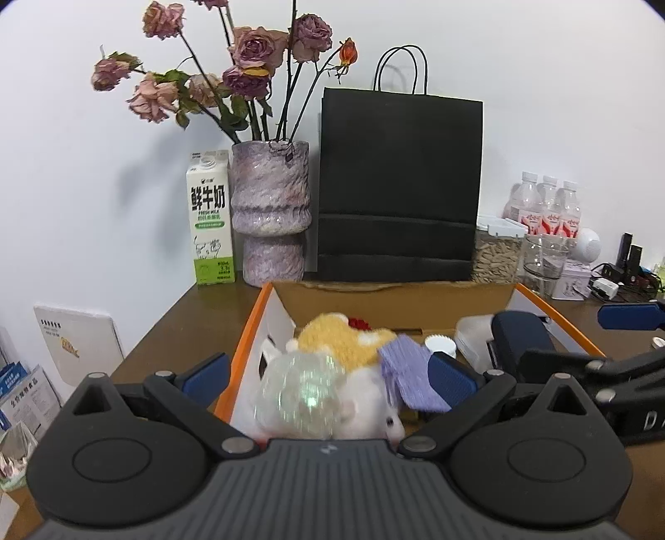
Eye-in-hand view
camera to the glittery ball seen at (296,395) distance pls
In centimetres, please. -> 18.4 centimetres.
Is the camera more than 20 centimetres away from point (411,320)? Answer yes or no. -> Yes.
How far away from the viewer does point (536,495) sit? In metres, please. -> 0.036 metres.
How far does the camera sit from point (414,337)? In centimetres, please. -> 38.5 centimetres.
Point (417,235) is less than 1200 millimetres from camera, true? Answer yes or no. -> Yes.
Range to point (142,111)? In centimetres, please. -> 30.9 centimetres.
